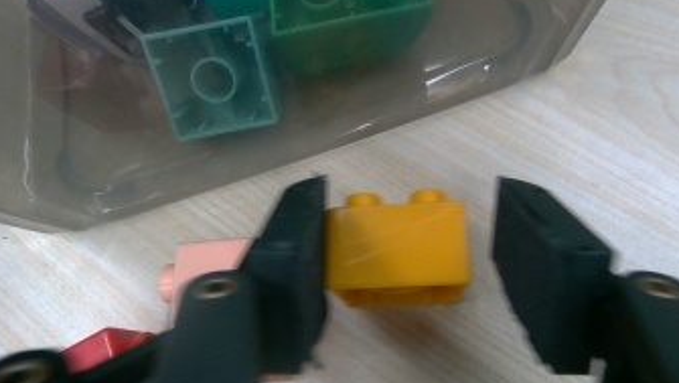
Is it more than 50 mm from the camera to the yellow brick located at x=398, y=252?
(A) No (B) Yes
B
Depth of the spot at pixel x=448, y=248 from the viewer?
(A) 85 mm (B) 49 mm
A
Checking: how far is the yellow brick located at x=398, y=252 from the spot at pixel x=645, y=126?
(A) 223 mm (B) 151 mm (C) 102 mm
C
